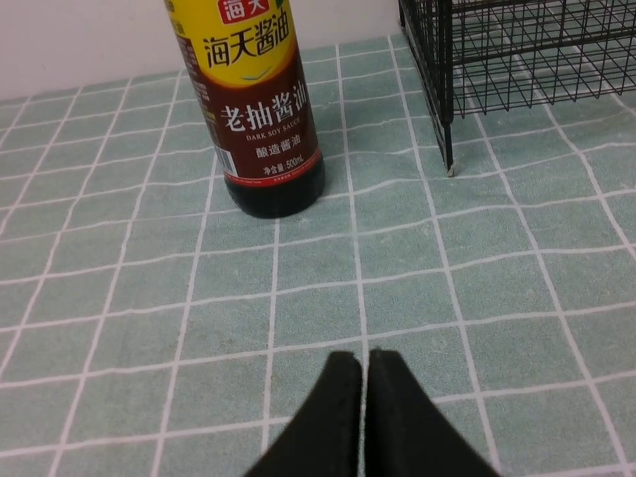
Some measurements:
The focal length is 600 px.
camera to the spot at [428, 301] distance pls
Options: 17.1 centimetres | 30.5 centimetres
30.5 centimetres
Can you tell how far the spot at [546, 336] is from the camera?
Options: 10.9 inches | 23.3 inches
10.9 inches
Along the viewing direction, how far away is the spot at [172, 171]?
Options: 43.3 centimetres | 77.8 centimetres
43.3 centimetres
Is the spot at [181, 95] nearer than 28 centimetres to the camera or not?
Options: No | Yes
No
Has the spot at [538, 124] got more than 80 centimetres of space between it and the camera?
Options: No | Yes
No
